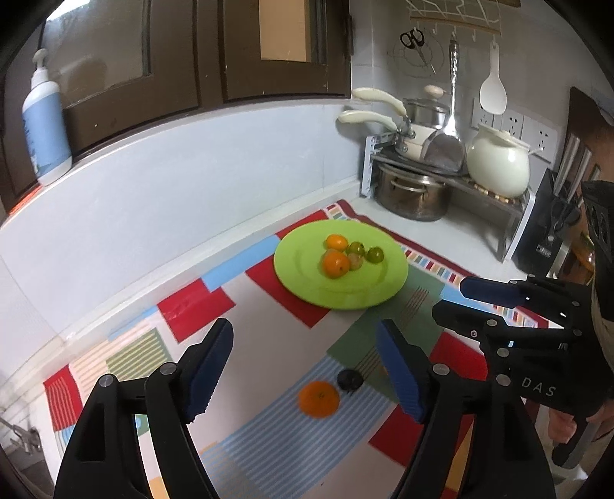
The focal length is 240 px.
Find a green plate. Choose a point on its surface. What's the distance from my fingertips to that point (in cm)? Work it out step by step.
Where the fingertips would meet: pixel (303, 321), depth ~ 13.1 cm
Green plate: pixel (372, 285), depth ~ 34.7 cm
Forward = object depth - fingertip depth = 34.7 - 13.1 = 21.6 cm
Right of the fingertips ~ 10.3 cm
Down from the fingertips ~ 0.2 cm
Total distance = sqrt(forward**2 + right**2 + down**2) = sqrt(21.6**2 + 10.3**2 + 0.2**2) = 23.9 cm
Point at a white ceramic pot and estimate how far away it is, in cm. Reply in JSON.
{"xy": [484, 162], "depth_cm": 32.2}
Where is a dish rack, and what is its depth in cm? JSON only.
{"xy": [376, 154], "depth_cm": 49.5}
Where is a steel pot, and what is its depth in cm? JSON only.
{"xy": [414, 196], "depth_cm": 46.2}
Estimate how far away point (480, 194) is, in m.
0.358
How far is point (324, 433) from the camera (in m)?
0.195
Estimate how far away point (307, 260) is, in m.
0.396
